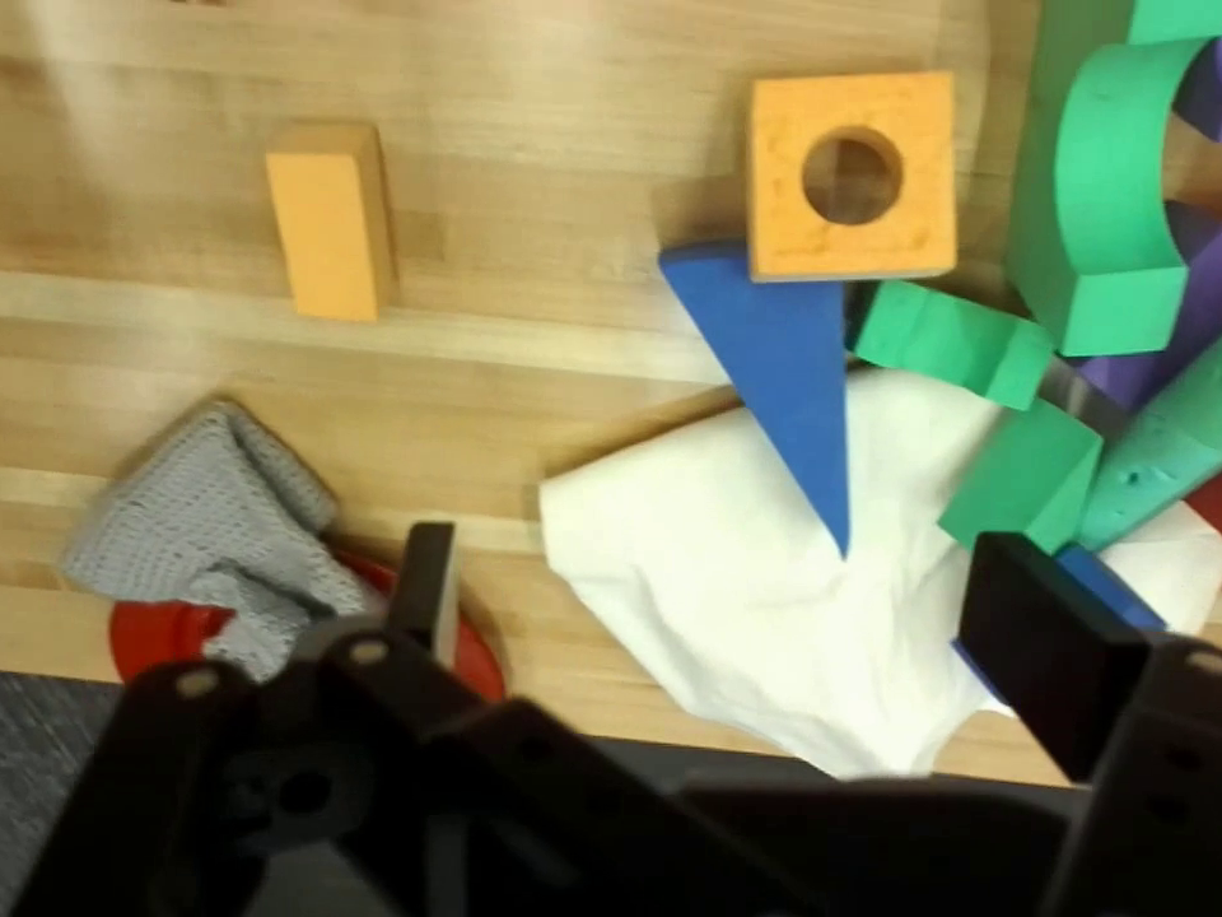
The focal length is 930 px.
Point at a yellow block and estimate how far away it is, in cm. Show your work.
Position in the image: (323, 161)
Edges: (319, 125), (344, 318)
Size in pixels = √((344 − 319)² + (318 − 125)²) = 195 px
True size ≈ 8.0 cm
Distance from the camera = focal length × true size ÷ size in pixels = 930 × 8.0 ÷ 195 = 38.2 cm
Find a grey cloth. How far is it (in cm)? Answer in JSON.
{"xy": [200, 530], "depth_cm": 49.9}
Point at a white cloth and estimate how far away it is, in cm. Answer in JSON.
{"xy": [788, 638], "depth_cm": 50.1}
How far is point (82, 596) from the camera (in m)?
0.592
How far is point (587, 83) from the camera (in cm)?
38.1
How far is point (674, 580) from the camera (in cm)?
50.0
